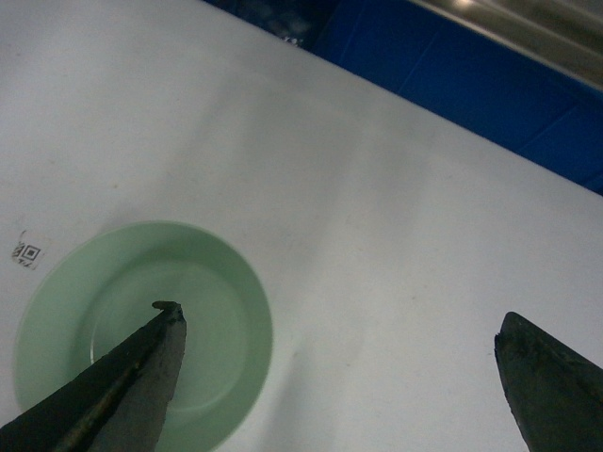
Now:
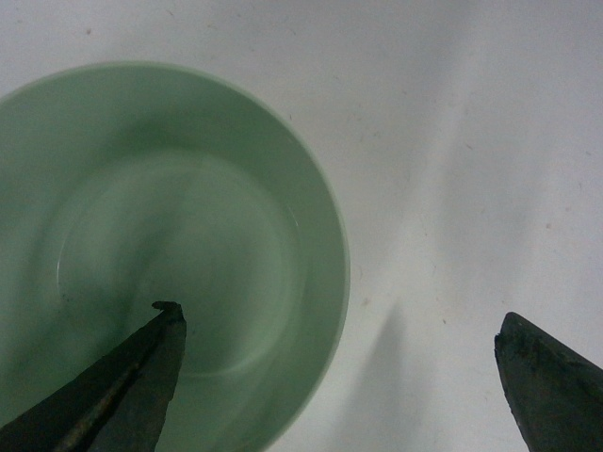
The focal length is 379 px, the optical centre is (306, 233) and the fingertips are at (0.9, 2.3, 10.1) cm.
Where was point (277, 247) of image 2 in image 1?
[237, 320]
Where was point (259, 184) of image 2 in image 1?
[225, 280]
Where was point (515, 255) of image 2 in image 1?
[394, 318]
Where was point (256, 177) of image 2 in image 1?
[223, 276]
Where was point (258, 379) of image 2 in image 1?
[220, 412]
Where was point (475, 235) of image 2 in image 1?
[367, 306]
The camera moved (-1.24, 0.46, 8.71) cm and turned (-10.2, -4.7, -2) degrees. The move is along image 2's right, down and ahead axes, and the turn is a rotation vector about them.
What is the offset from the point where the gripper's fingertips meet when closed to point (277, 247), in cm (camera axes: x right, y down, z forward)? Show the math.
In image 1: (237, 320)
Lens distortion: small
Corrected for the turn = (237, 320) rotated by (10.2, 4.7, 2) degrees = (268, 249)
Shift in x = 268 − 277 = -9 px, too small to triangulate
Depth by eye ≈ 14.2 cm
Right of the camera = (x − centre x) × depth ÷ focal length = (277 − 306) × 14.2 ÷ 379 = -1.1 cm
Down from the camera = (y − centre y) × depth ÷ focal length = (247 − 233) × 14.2 ÷ 379 = 0.5 cm
Offset = (right, down, depth) − fingertips = (-1.1, 0.5, 14.2) − (0.9, 2.3, 10.1) = (-2.0, -1.8, 4.1) cm
Would closing now pinch that exact spot? no
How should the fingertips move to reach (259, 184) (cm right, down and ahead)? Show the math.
In image 1: (225, 280)
Lens distortion: small
Corrected for the turn = (225, 280) rotated by (10.2, 4.7, 2) degrees = (257, 210)
Shift in y = 210 − 184 = 26 px
Pixels from centre = 210 − 233 = -23 px
Depth = (focal length × move down − pixels from centre × move ahead) ÷ shift = (379 × 0.46 − (-23) × 8.71) ÷ 26 = (174.34 − (-200.33)) ÷ 26 = 374.67 ÷ 26 = 14.4 cm
Right of the camera = (x − centre x) × depth ÷ focal length = (259 − 306) × 14.4 ÷ 379 = -1.8 cm
Down from the camera = (y − centre y) × depth ÷ focal length = (184 − 233) × 14.4 ÷ 379 = -1.9 cm
Offset = (right, down, depth) − fingertips = (-1.8, -1.9, 14.4) − (0.9, 2.3, 10.1) = (-2.7, -4.2, 4.3) cm
Would closing now pinch that exact spot? no
